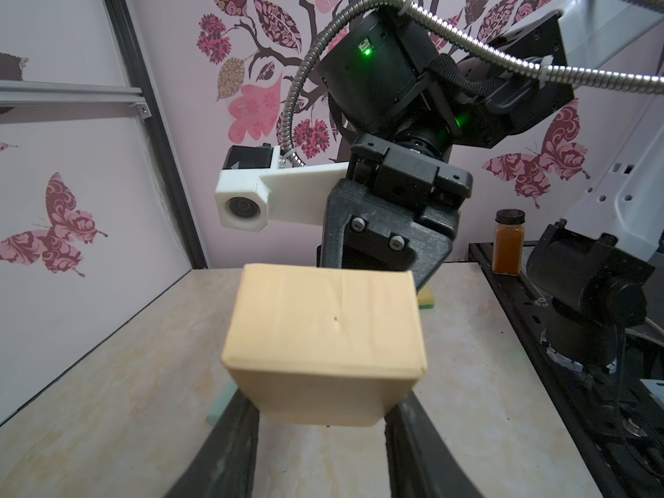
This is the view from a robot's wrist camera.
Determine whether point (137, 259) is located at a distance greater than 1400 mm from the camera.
no

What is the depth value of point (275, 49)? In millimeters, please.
562 mm

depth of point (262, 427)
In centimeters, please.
33.6 cm

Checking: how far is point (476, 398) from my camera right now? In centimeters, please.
34.2 cm

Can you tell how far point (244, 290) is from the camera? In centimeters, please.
7.5 cm

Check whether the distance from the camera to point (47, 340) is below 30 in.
yes

